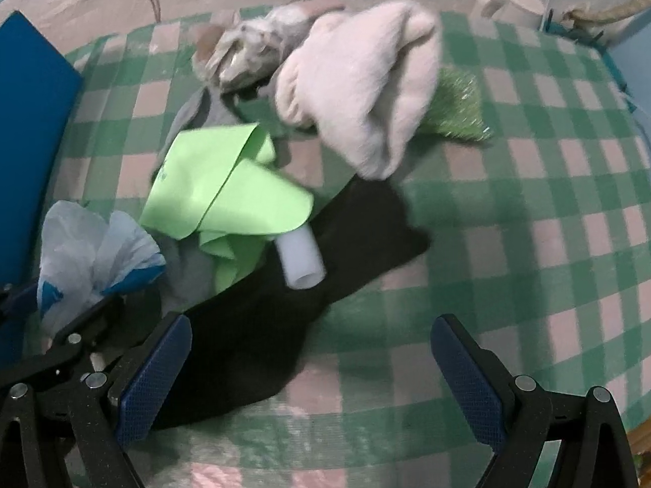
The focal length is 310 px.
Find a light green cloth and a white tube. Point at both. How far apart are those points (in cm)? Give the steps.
Light green cloth: pixel (217, 186), depth: about 17.0 cm
White tube: pixel (298, 252), depth: about 16.1 cm
Difference across the image: about 5.9 cm
Depth difference = 17.0 - 16.1 = 0.9 cm
Total distance = sqrt(difference across the image^2 + depth difference^2) = sqrt(5.9^2 + 0.9^2) = 6.0 cm
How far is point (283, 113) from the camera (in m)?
0.18
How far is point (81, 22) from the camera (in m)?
0.60
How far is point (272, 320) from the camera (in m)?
0.16
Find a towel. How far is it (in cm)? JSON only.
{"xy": [360, 79], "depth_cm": 12.6}
